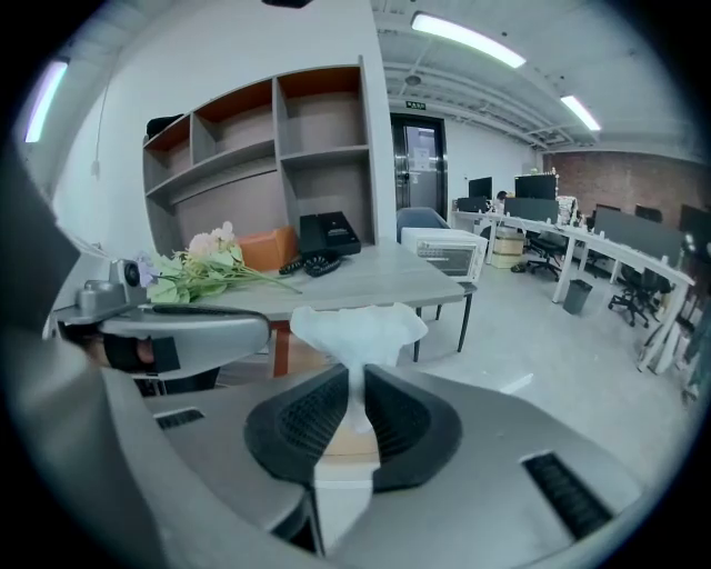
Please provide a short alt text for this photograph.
A wrist-camera view of a gripper before a table with shelving, in an office with rows of desks.
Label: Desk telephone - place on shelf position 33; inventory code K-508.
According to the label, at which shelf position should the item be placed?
Shelf position 33
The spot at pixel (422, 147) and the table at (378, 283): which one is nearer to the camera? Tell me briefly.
The table at (378, 283), it seems.
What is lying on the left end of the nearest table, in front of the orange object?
A bunch of flowers
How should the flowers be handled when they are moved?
They should be held gently by the stems so that the petals are not crushed.
